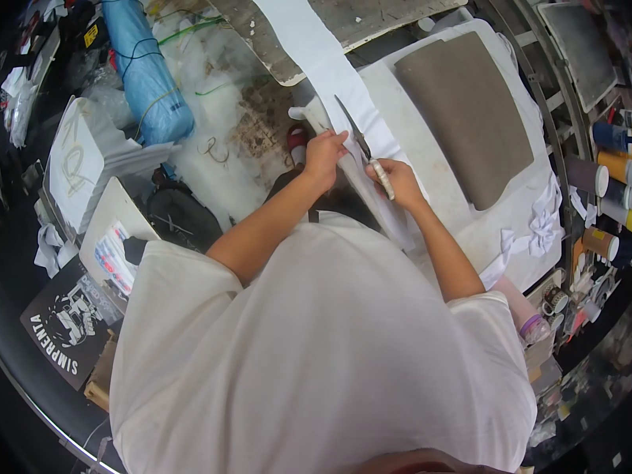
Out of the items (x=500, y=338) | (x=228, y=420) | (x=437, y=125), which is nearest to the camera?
(x=228, y=420)

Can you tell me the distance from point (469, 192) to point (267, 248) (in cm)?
46.4

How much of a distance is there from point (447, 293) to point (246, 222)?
37.0 centimetres

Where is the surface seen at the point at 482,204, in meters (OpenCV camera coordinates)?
(0.391, -0.076, 0.476)

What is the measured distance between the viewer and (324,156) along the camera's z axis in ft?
1.335

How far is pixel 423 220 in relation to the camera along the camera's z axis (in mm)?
412

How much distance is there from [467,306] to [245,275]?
34.5 centimetres

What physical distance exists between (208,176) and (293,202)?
3.548 feet

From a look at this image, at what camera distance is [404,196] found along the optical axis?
421 mm

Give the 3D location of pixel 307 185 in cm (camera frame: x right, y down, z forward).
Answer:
(-1.4, -8.8, 41.1)

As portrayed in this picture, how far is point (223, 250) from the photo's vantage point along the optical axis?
340 millimetres

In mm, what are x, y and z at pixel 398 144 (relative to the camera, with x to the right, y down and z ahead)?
(171, -193, 467)

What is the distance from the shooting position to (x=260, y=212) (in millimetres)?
378

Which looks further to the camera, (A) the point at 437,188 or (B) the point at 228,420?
(A) the point at 437,188

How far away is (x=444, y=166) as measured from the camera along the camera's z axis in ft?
1.607

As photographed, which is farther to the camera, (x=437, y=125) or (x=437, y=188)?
(x=437, y=188)

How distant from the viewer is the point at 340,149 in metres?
0.484

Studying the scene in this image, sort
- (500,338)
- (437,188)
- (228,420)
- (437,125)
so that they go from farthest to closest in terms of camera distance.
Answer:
1. (437,188)
2. (437,125)
3. (500,338)
4. (228,420)

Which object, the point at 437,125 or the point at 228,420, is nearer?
the point at 228,420

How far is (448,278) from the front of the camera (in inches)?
15.26

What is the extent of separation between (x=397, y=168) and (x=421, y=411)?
1.312 feet

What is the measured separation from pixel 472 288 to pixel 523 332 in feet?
0.969

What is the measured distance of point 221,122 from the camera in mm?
1170
